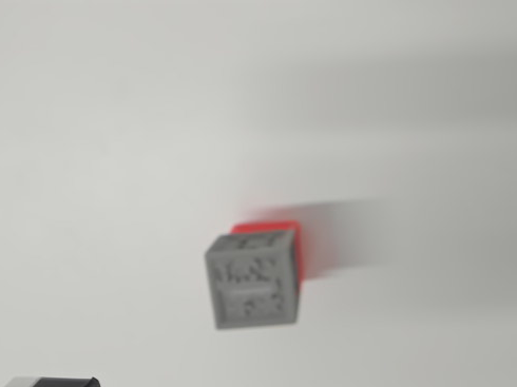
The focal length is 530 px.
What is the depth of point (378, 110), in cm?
42.1
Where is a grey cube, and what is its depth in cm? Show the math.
Position in the image: (251, 268)
Edges: (209, 282), (296, 275)
Apparent size = √((296 − 209)² + (282 − 275)²) = 87 px
Real size ≈ 5.7 cm
Distance from the camera = focal length × real size / apparent size = 530 × 5.7 / 87 = 34.7 cm
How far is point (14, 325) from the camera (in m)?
0.476
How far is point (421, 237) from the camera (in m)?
0.446
